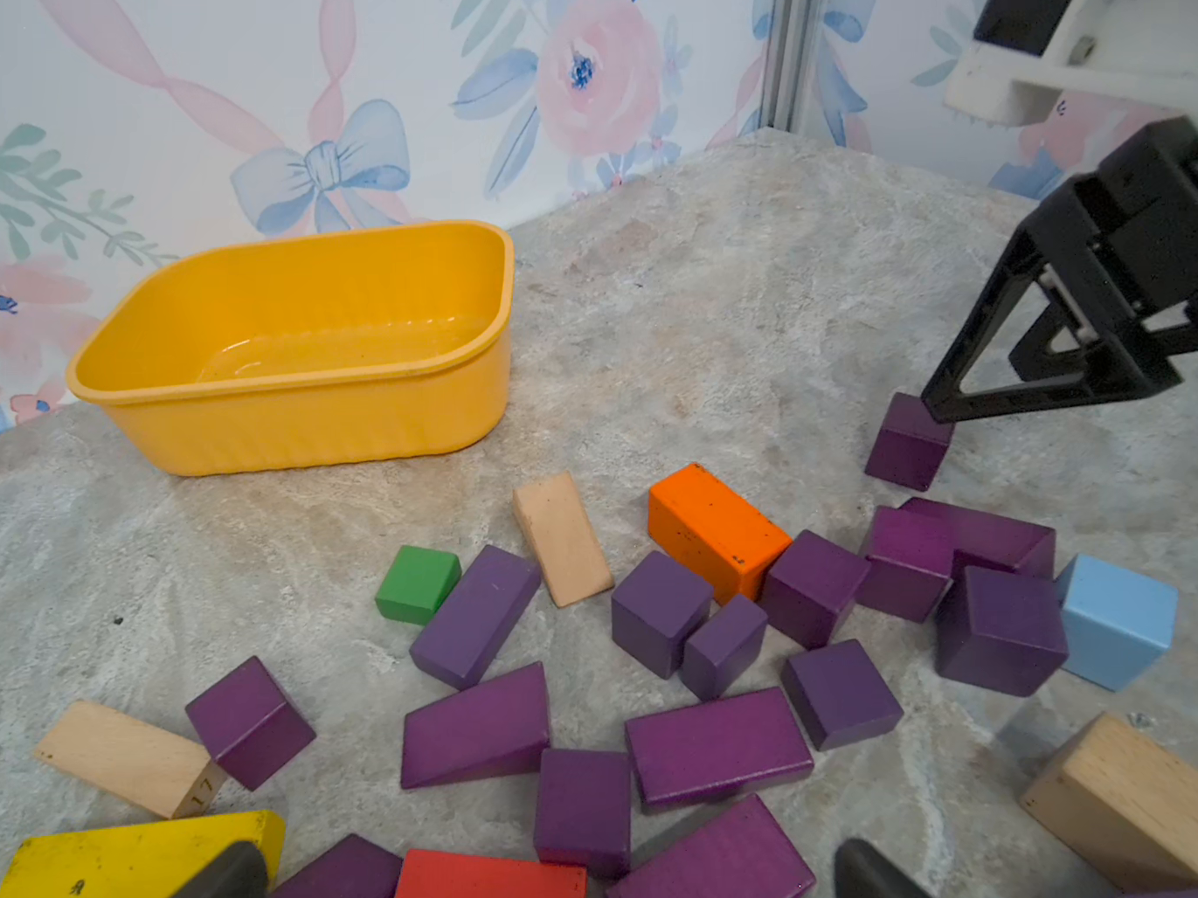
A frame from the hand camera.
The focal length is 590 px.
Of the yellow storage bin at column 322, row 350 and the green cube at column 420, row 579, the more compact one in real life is the green cube.
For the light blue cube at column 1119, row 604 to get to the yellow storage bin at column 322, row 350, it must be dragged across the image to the left.
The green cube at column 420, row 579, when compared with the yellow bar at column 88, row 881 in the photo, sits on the right.
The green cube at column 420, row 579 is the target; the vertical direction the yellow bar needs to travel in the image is up.
